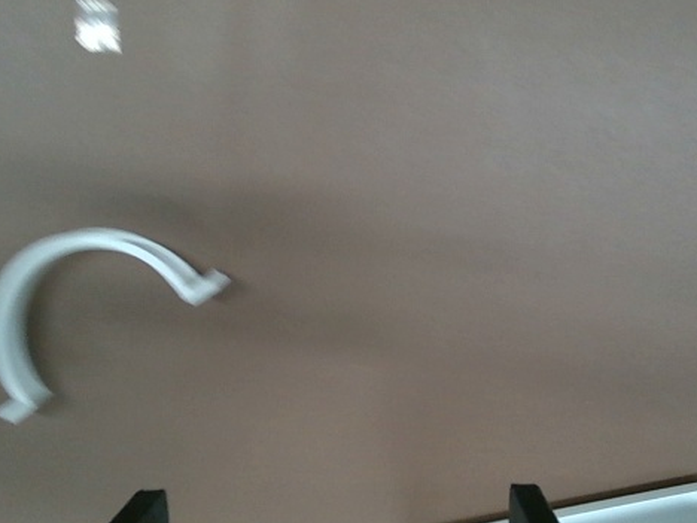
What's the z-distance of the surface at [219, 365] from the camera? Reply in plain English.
The camera is 454 mm from the surface at [219, 365].
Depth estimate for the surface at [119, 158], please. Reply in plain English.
426 mm.
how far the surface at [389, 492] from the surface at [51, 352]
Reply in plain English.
291 mm
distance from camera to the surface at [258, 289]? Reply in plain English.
I'd say 441 mm.
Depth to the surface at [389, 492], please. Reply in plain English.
I'd say 470 mm.
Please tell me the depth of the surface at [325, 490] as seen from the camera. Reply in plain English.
471 mm, roughly.
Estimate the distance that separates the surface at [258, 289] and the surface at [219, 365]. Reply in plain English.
~69 mm
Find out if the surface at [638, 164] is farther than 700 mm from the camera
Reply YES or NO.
NO
